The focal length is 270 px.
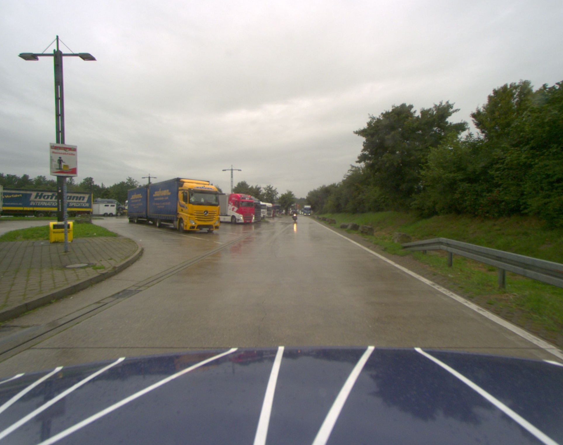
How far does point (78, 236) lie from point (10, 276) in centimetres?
851

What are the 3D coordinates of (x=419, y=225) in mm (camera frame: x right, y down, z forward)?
(8289, 137, 16006)

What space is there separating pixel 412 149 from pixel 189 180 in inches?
640

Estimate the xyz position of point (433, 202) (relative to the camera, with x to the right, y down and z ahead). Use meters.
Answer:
(7.93, -1.04, 13.81)

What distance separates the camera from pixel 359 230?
69.6 ft

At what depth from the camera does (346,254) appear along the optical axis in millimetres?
9926

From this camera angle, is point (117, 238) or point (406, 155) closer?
point (117, 238)

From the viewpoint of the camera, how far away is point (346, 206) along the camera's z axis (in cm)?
3957

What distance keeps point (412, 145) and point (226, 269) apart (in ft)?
52.3

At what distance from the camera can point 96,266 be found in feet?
25.3

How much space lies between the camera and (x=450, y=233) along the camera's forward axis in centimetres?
1227

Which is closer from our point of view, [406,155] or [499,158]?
[499,158]

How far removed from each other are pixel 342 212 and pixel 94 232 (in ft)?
120

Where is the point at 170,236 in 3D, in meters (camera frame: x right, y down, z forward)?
(-7.19, 0.88, 17.23)

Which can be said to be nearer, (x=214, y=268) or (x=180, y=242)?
(x=214, y=268)

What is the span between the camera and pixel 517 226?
31.5 ft

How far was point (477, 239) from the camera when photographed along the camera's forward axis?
10.4 meters

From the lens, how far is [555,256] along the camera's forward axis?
22.5 ft

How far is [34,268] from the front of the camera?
7.22m

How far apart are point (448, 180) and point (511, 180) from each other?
140 inches

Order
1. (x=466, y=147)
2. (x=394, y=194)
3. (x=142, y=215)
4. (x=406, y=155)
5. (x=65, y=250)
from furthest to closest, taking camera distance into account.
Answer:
(x=142, y=215)
(x=394, y=194)
(x=406, y=155)
(x=466, y=147)
(x=65, y=250)

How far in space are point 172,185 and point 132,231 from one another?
14.7 ft

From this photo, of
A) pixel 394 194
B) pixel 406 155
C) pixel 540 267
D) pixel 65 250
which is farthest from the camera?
pixel 394 194
